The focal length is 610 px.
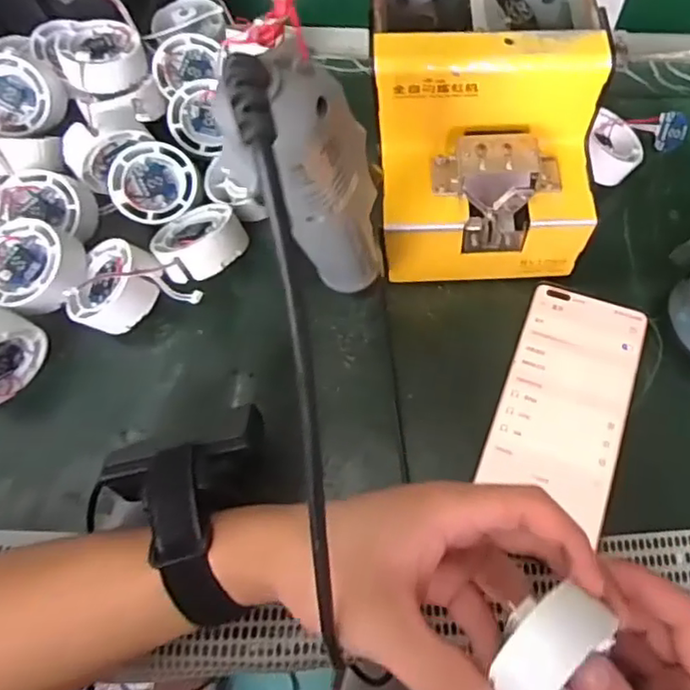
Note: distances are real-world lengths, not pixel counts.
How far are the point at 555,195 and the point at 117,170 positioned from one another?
0.935 ft

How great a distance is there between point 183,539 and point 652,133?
1.306 feet

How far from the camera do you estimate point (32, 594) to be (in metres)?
0.32

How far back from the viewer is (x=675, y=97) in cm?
42.7

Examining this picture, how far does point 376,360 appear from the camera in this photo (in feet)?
1.30

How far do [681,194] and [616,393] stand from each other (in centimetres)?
16.6

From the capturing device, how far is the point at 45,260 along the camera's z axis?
0.40 m

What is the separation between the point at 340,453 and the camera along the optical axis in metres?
0.38

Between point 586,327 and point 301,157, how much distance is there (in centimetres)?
25.6

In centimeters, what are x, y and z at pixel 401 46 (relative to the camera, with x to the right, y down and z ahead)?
(2.9, -15.1, 28.5)

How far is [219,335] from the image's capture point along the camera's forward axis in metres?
0.42

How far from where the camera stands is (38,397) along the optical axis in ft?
1.38

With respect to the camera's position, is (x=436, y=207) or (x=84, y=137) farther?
(x=84, y=137)

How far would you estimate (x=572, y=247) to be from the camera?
36.3 centimetres

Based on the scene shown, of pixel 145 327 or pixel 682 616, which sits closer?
pixel 682 616

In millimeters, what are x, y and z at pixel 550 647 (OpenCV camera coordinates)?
(79, 109, 236)

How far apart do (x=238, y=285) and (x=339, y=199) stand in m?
0.21

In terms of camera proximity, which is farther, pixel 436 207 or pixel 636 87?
pixel 636 87

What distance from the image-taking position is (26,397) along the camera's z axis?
0.42m

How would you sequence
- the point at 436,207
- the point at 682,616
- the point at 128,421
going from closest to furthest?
1. the point at 682,616
2. the point at 436,207
3. the point at 128,421

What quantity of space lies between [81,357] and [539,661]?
0.32m

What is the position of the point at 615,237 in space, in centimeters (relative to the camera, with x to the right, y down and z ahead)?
(19.3, -7.9, 40.1)

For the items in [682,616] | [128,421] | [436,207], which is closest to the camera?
[682,616]
